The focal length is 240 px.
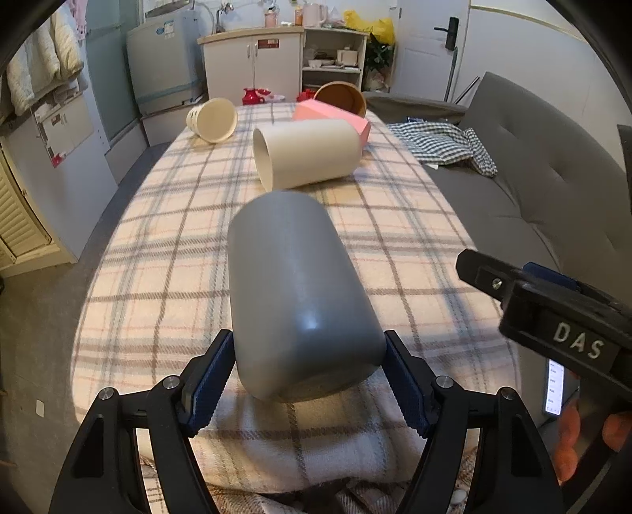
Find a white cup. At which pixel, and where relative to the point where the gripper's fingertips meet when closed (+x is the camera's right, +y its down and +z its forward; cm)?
[308,152], offset (0.2, -14.4, 7.6)

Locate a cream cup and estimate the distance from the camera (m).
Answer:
(213, 119), 0.300 m

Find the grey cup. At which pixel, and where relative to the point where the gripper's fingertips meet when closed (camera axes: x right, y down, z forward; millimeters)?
(294, 292), offset (-5, -26, -38)

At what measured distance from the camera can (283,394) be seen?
3.58 inches

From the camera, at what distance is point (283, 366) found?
0.269ft

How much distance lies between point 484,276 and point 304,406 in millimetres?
122

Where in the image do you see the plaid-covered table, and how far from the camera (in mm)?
[394,244], 208 mm

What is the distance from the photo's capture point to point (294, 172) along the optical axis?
0.213m

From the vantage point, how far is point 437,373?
0.459 ft

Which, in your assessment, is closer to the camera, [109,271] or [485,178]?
[109,271]

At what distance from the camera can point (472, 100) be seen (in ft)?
2.351

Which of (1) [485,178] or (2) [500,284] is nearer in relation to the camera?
(2) [500,284]

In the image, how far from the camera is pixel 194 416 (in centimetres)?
6.1

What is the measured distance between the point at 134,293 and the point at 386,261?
217 millimetres

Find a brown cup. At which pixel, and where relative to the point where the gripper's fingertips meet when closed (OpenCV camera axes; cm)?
(341, 97), offset (6.1, -33.5, 21.0)

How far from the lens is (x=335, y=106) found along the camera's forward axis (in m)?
0.365

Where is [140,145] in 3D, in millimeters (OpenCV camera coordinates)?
(-1302, -985, 1388)

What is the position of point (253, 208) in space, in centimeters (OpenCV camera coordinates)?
(-3.0, -3.5, 13.1)

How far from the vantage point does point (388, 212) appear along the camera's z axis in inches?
9.24

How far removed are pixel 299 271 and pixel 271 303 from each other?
0.058ft

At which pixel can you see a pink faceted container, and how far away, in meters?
(322, 110), 0.271 meters

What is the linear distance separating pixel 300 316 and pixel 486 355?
0.164 metres

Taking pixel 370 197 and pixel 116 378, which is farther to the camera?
pixel 370 197
